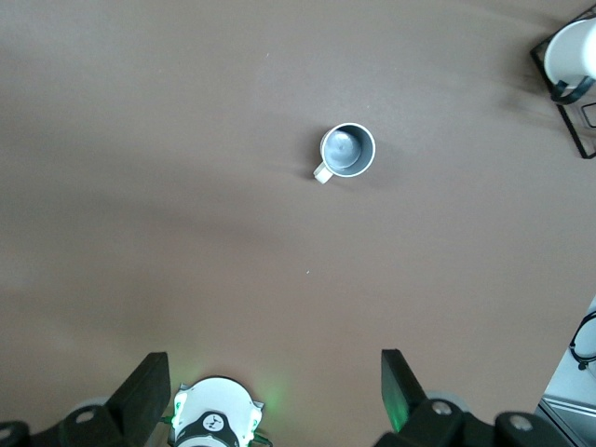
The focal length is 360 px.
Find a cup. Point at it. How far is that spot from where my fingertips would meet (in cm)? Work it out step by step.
Where the fingertips would meet: pixel (276, 356), depth: about 16.4 cm
Cup: pixel (570, 56), depth: about 50.9 cm
Ahead = object depth - fingertip depth = 50.9 - 16.4 = 34.5 cm
Right of the fingertips: about 39.5 cm
Down from the fingertips: about -30.0 cm
Distance = sqrt(ahead^2 + right^2 + down^2) = sqrt(34.5^2 + 39.5^2 + (-30.0)^2) = 60.4 cm
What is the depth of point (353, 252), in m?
0.701
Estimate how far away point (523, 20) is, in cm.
59.7
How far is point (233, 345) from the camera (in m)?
0.752
